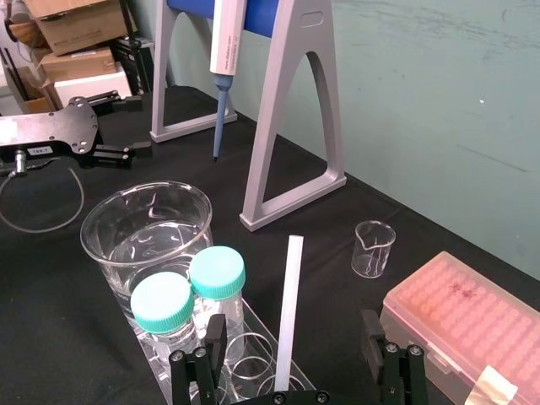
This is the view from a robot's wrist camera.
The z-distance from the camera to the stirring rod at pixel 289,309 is sixteen centimetres.
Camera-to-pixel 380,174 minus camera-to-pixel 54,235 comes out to forty centimetres.
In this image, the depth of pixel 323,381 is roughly twenty-seven centimetres.
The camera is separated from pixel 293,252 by sixteen centimetres.
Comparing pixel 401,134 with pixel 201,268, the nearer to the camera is pixel 201,268.
